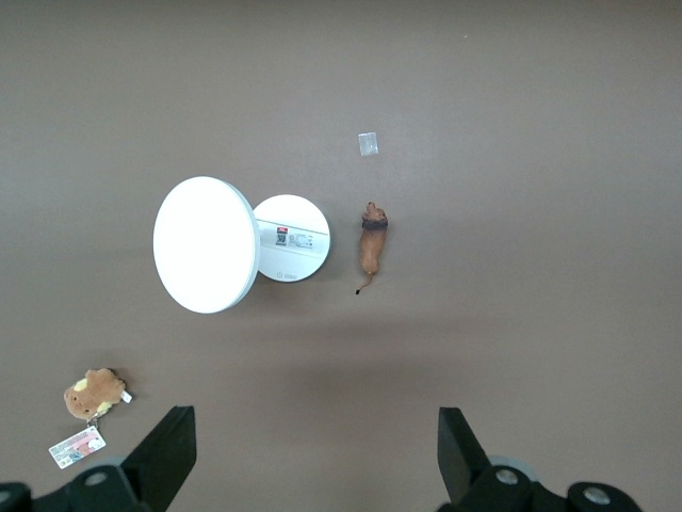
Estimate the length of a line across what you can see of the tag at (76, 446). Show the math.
Physical size: about 7.8 cm
Opposite edges: (54, 459), (99, 435)
Size in the image = sqrt((99 - 54)^2 + (459 - 435)^2) = 51 px
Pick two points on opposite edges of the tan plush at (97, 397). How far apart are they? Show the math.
Physical size: about 5.6 cm
Opposite edges: (82, 380), (108, 409)
Size in the image = sqrt((108 - 82)^2 + (409 - 380)^2) = 39 px
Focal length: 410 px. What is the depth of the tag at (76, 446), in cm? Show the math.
Depth = focal length * physical size / size in the image = 410 * 7.8 / 51 = 62.7 cm
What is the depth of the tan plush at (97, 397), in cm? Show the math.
Depth = focal length * physical size / size in the image = 410 * 5.6 / 39 = 58.9 cm
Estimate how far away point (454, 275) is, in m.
0.581
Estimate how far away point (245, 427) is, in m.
0.612
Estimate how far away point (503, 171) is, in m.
0.565
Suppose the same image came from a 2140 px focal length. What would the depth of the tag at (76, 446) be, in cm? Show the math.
Depth = focal length * physical size / size in the image = 2140 * 7.8 / 51 = 327.3 cm
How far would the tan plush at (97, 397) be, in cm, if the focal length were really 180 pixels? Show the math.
Depth = focal length * physical size / size in the image = 180 * 5.6 / 39 = 25.8 cm
